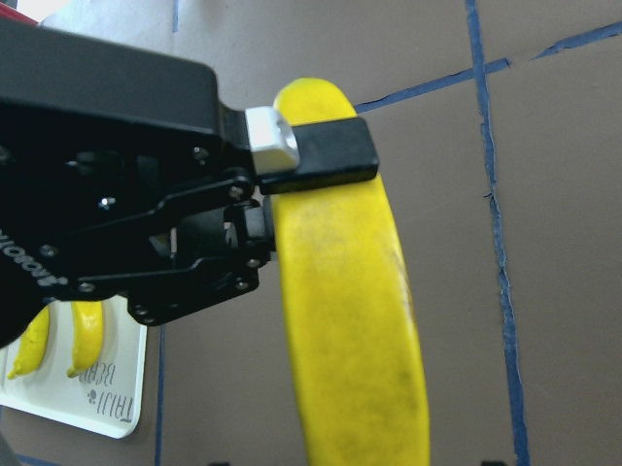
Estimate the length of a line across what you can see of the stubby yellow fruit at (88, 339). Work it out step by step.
Physical size ≈ 3.6 cm
Edge pixels: (74, 339), (102, 340)
Apparent size = √((102 - 74)² + (340 - 339)²) = 28 px
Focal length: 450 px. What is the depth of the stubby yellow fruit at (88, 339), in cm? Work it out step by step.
Depth = focal length · physical size / apparent size = 450 · 3.6 / 28 = 57.9 cm
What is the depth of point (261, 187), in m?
0.143
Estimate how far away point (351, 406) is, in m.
0.119
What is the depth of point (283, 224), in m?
0.140
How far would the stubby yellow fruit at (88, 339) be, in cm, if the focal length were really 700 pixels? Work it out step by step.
Depth = focal length · physical size / apparent size = 700 · 3.6 / 28 = 90.0 cm
